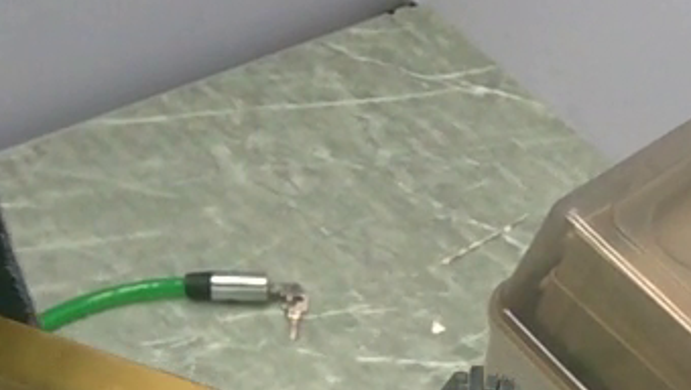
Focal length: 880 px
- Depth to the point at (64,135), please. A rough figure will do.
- 0.78 metres.
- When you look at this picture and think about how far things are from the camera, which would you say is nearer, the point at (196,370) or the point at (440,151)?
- The point at (196,370).
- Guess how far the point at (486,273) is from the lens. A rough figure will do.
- 0.72 metres.
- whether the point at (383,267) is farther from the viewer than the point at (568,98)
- No.
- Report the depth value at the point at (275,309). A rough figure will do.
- 0.68 metres.
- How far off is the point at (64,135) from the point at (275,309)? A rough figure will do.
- 0.24 metres.
